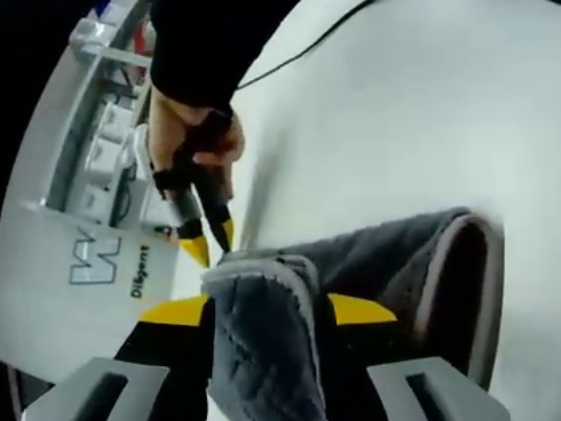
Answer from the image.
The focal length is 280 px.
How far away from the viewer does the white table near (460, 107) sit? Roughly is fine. That's 11 cm.
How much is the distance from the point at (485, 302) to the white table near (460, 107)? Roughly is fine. Close to 9 cm.
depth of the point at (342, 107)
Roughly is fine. Somewhere near 21 cm.
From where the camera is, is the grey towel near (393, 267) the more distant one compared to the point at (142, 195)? No.
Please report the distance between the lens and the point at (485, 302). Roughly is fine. 9 cm or so.
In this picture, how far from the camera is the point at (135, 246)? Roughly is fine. Roughly 248 cm.
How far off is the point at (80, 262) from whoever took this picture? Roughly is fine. Looks like 221 cm.
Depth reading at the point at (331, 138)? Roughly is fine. Estimated at 22 cm.
